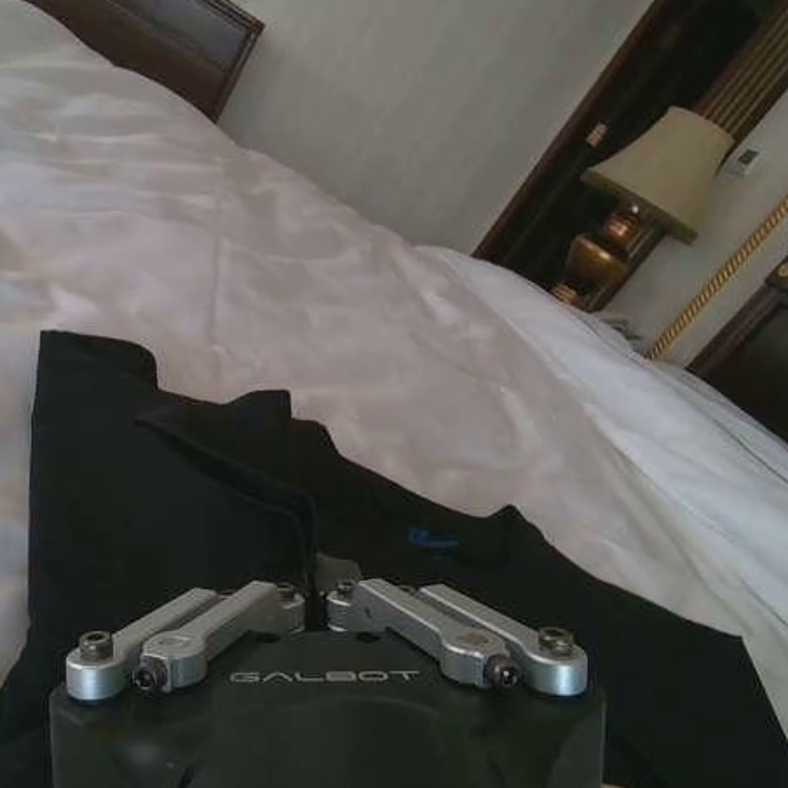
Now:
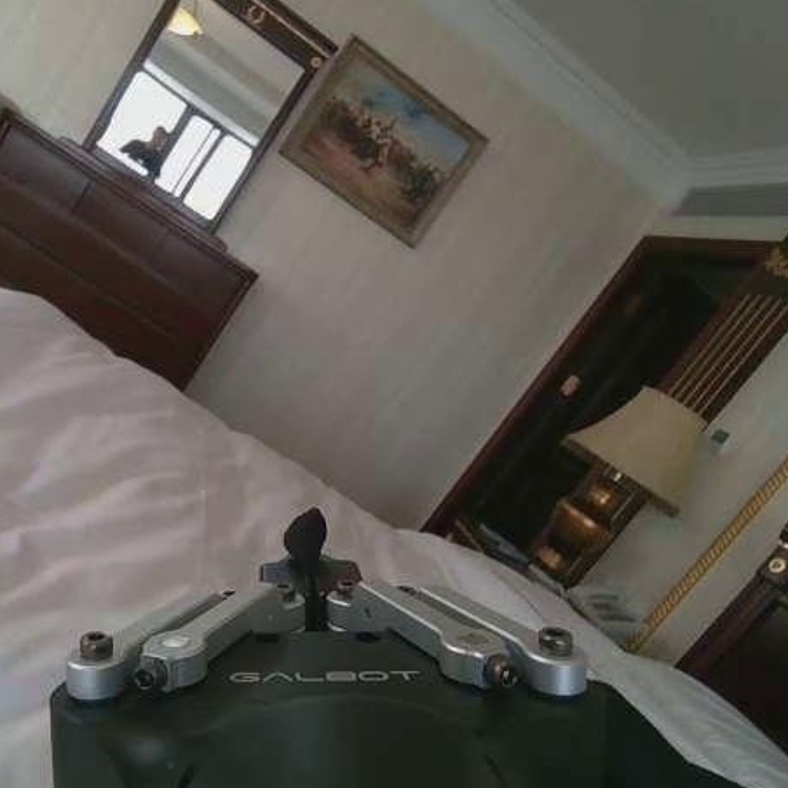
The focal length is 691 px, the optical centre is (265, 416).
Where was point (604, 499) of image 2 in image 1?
[621, 231]
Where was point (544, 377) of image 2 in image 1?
[570, 127]
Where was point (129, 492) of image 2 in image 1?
[152, 138]
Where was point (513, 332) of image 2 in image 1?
[538, 79]
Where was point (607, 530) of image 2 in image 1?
[623, 264]
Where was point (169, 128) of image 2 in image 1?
out of view
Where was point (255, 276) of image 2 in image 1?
[261, 27]
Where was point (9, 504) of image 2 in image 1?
[45, 119]
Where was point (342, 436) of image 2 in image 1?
[361, 207]
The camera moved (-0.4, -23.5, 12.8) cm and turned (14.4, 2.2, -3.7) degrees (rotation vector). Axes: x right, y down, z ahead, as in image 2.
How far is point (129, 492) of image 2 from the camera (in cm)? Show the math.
Same point in image 1: (152, 138)
Lens distortion: small
Without the rotation = (152, 138) rotated by (-14.4, -2.2, 3.7) degrees = (145, 317)
Parallax in y = 317 - 492 = -175 px
Pixels from centre = 317 - 416 = -99 px
Depth = (focal length * move down - pixels from centre * move ahead) / parallax = (691 * (-23.5) - (-99) * 12.8) / (-175) = (-16238.5 - (-1267.2)) / (-175) = -14971.3 / (-175) = 85.6 cm
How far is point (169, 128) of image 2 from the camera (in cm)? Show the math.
Same point in image 1: out of view, so can't triangulate
Depth ≈ 303.2 cm
